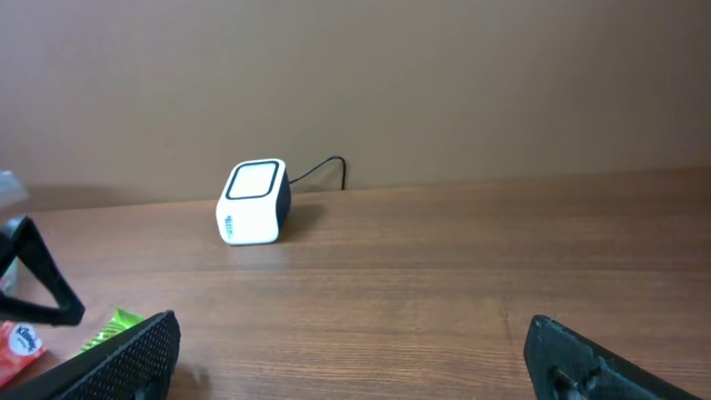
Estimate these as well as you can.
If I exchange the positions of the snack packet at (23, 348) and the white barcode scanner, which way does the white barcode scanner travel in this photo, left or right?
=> left
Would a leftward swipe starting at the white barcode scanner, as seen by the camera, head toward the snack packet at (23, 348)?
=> yes
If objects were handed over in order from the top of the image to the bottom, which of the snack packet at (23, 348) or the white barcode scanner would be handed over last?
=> the snack packet
